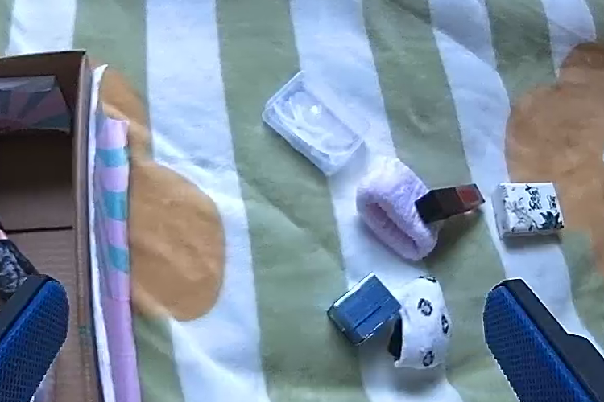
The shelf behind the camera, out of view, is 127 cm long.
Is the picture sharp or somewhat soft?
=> It is somewhat soft, with fine details slightly blurred.
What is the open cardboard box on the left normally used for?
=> It is normally used for holding, storing or shipping things.
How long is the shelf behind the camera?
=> 127 cm
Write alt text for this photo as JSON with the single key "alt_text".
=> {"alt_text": "Several small items lie on a green and white striped cloth beside an open cardboard box, with two blue gripper fingers at the bottom."}
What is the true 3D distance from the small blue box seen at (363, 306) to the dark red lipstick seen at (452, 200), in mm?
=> 110 mm
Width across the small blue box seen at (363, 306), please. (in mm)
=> 42 mm
